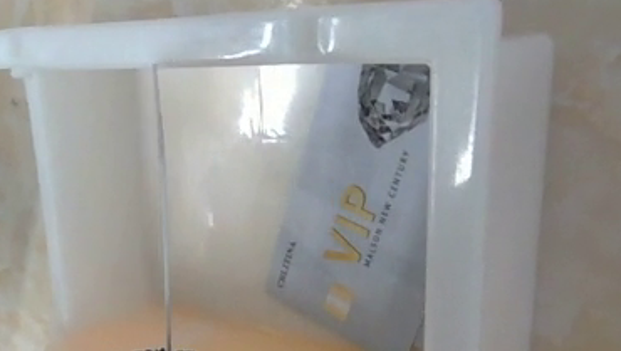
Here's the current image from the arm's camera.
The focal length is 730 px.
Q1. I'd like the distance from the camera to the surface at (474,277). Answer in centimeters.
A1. 13.5 centimeters

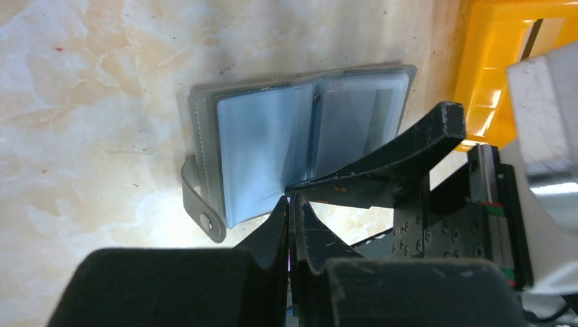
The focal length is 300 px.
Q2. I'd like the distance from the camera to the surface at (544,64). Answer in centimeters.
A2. 7.7 centimeters

